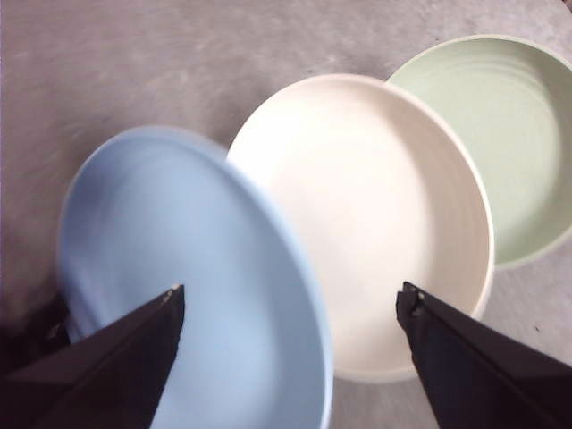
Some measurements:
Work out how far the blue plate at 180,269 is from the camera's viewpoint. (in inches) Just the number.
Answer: 9
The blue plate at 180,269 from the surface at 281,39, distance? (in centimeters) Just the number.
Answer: 34
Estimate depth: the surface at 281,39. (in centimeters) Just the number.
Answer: 47
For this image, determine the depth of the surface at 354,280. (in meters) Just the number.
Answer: 0.29
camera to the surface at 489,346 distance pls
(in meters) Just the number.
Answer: 0.09
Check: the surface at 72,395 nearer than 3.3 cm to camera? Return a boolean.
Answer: False
